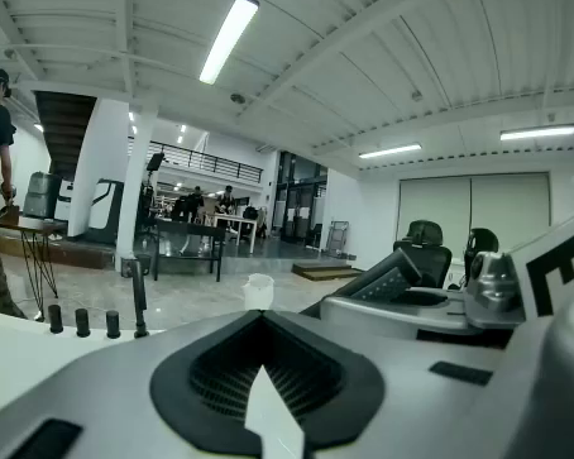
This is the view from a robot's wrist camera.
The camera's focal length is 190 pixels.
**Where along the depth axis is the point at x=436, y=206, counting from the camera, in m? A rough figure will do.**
4.07 meters

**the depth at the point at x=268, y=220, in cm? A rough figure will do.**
597 centimeters

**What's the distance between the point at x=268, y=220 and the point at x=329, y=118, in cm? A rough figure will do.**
368 centimeters

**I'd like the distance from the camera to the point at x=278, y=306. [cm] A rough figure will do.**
238 centimeters

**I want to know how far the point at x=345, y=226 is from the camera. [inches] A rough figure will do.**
219 inches

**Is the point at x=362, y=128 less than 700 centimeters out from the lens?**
Yes

